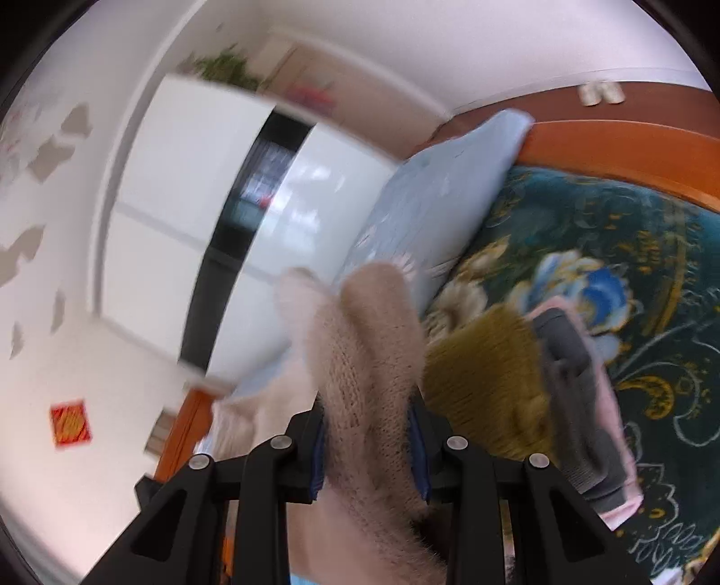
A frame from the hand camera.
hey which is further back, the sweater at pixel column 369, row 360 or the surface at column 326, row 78 the surface at column 326, row 78
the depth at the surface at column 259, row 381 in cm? 141.6 cm
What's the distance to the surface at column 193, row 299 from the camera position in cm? 162.8 cm
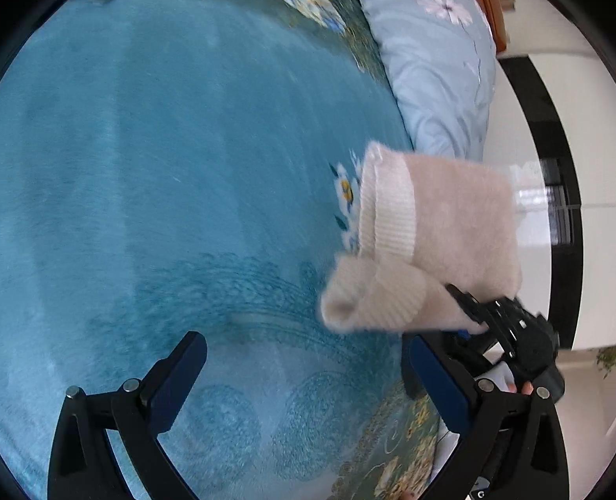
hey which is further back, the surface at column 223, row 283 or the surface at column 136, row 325 the surface at column 223, row 283
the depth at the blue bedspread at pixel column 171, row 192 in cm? 10.4 cm
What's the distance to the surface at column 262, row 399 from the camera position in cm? 12.5 cm
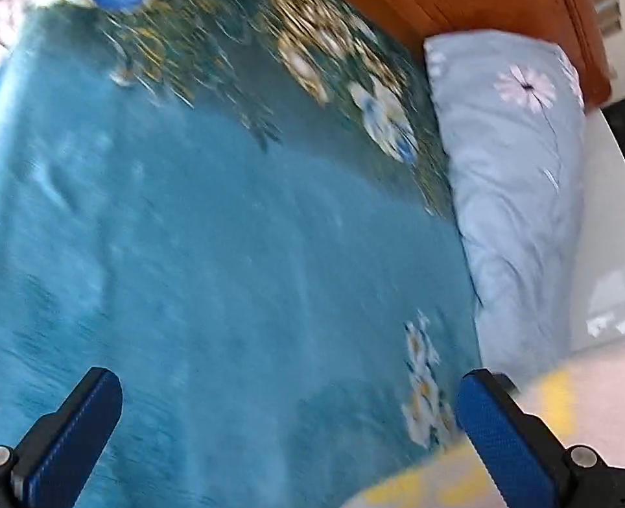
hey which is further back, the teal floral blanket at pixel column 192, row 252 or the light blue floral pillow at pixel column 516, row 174 the light blue floral pillow
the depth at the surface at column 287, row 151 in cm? 41.5 cm
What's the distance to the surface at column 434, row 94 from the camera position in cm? 84.8 cm
